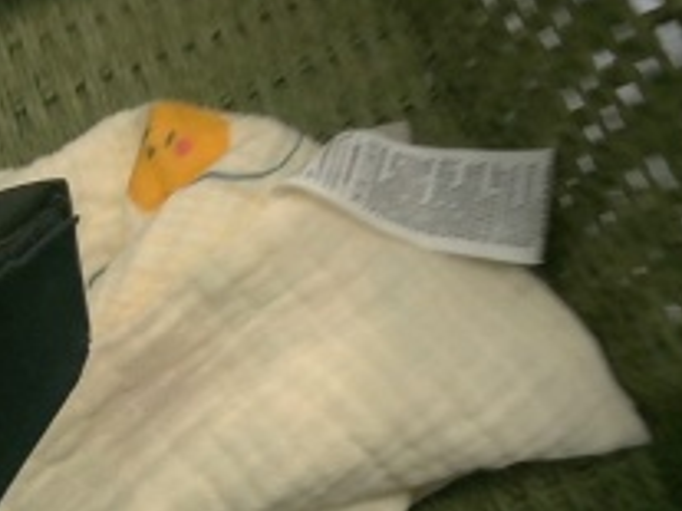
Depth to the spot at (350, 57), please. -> The camera is separated from the spot at (350, 57) by 24.1 cm.
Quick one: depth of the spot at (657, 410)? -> The depth at the spot at (657, 410) is 18.4 cm.
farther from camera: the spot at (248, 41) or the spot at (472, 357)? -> Between the spot at (248, 41) and the spot at (472, 357), the object deeper in the scene is the spot at (248, 41).
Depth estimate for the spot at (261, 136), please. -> The distance from the camera to the spot at (261, 136) is 20.0 cm.
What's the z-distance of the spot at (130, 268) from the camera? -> The depth of the spot at (130, 268) is 18.0 cm.
